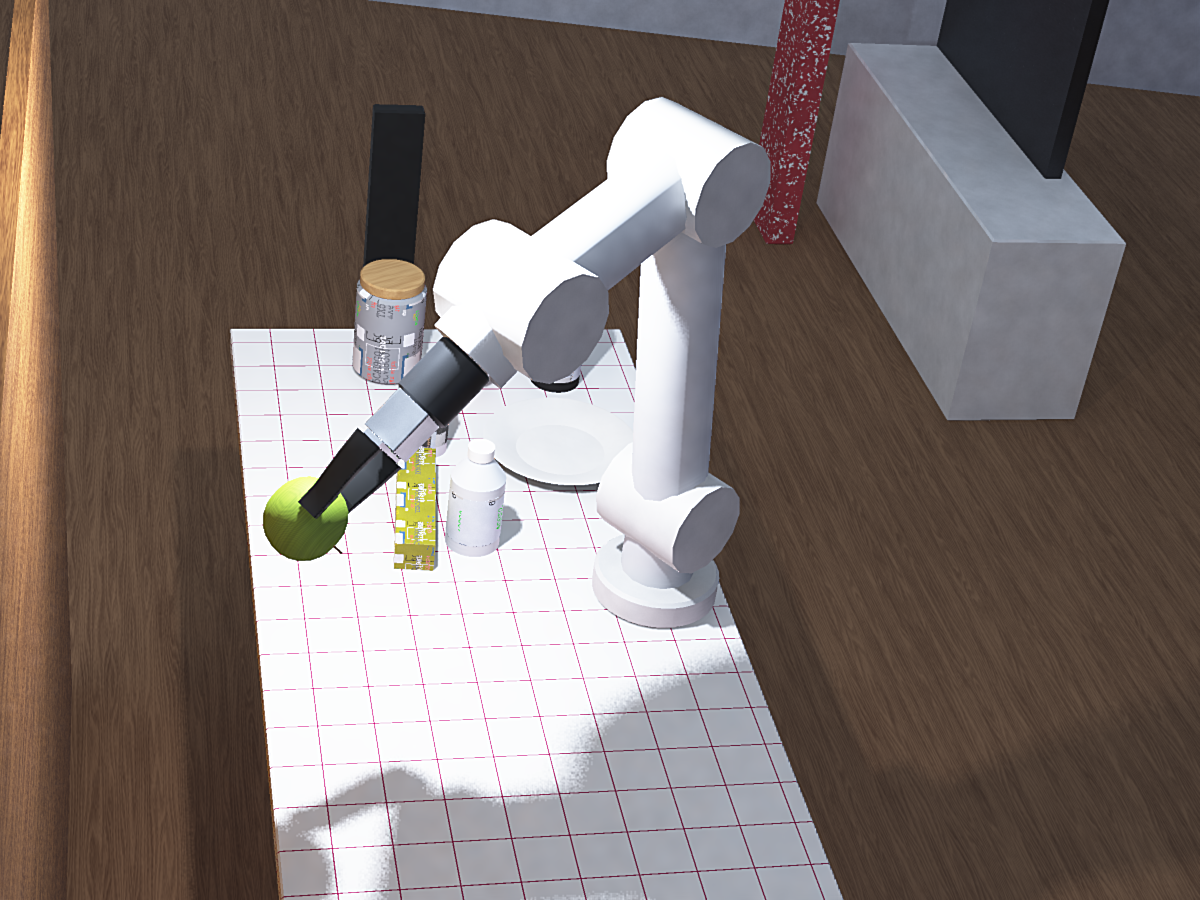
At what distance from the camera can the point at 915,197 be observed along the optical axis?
400.2 centimetres

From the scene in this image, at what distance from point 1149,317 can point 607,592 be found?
2.427 m

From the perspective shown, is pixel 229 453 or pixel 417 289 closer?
pixel 417 289

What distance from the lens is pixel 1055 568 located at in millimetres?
3499

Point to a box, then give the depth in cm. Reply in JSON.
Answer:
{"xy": [416, 512], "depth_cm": 229.8}

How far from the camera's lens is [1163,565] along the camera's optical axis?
11.632 ft

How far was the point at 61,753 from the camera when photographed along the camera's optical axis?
8.191 ft

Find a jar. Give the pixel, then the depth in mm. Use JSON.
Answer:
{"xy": [389, 320], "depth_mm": 2524}

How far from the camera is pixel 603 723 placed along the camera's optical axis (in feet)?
6.864

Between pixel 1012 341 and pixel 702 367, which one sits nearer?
pixel 702 367

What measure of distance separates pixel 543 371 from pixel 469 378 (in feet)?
0.217

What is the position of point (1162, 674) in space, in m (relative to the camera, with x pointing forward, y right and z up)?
(3.285, 0.917, -0.366)

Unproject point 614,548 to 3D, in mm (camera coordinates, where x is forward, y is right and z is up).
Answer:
(2290, 16, -112)

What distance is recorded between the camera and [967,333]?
3.762 metres

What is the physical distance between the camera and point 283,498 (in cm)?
177.1

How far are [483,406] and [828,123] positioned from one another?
2611mm

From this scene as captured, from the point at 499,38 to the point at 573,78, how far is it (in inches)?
11.02

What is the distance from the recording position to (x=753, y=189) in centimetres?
194.5

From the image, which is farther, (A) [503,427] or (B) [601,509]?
(A) [503,427]
